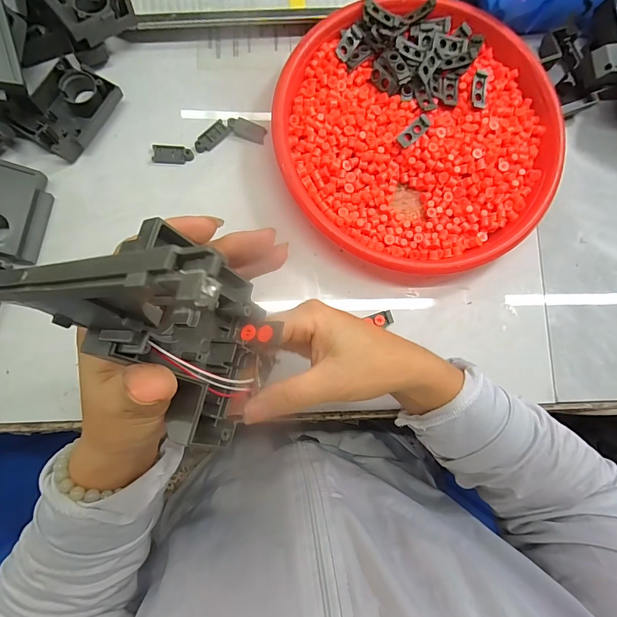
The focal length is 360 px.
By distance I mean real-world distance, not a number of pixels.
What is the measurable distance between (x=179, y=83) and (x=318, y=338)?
29.1 centimetres

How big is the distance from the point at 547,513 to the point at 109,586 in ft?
1.040

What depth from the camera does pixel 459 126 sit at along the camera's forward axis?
1.117ft

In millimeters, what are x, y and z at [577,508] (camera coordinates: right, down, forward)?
(188, 141, 250)

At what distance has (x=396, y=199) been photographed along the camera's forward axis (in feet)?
1.117

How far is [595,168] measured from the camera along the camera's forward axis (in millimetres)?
366

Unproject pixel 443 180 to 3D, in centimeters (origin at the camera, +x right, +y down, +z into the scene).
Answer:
(12.2, -11.5, 33.6)

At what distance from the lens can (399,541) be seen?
0.696 ft

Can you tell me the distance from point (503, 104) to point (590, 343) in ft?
0.774

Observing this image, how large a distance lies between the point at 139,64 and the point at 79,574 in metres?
0.416

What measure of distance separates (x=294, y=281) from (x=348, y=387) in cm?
14.6

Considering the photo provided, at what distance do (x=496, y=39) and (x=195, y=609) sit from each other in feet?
1.629

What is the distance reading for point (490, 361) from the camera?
33.0cm

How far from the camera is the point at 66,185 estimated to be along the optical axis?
1.055 ft

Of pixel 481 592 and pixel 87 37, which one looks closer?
pixel 481 592

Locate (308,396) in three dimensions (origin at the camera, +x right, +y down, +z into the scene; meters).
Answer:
(0.000, 0.049, 0.197)

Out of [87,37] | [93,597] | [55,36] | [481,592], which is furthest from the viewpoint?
[55,36]

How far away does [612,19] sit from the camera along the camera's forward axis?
0.354 metres

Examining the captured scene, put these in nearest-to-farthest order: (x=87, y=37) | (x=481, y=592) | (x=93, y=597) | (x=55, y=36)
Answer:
(x=481, y=592), (x=93, y=597), (x=87, y=37), (x=55, y=36)

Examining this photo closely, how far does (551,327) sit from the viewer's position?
34.1cm

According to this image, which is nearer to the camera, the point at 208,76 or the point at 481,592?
the point at 481,592

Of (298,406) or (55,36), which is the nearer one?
(298,406)

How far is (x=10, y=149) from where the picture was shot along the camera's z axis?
1.059 feet
